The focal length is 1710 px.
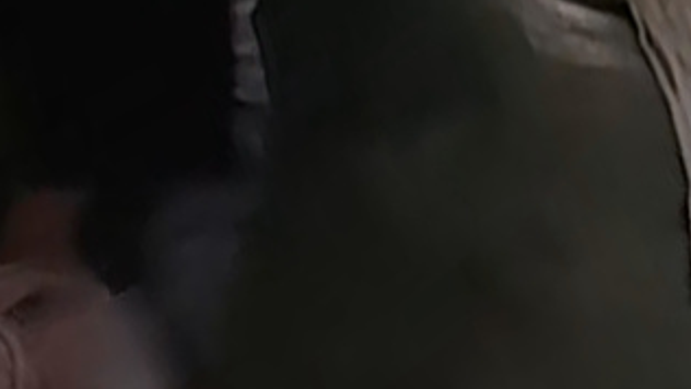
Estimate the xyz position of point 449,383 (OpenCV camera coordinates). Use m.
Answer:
(0.083, 0.151, 1.360)

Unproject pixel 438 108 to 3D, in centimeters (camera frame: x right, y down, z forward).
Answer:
(7.3, -6.7, 133.4)

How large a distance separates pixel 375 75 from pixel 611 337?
0.278m

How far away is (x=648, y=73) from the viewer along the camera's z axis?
1367 mm

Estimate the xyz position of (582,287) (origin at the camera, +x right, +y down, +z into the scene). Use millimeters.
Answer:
(187, 73, 1339)

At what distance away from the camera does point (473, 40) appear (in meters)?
1.353

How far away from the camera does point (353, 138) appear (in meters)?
1.313

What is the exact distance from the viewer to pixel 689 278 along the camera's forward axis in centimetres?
132.9

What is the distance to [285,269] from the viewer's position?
4.419 ft

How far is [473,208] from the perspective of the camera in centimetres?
133.7

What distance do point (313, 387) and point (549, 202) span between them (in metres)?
0.239

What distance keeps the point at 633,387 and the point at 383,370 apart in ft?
0.652

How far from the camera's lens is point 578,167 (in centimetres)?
133.6

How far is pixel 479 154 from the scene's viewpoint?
1334 mm

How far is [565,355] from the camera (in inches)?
53.08

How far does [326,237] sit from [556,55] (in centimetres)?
23.3
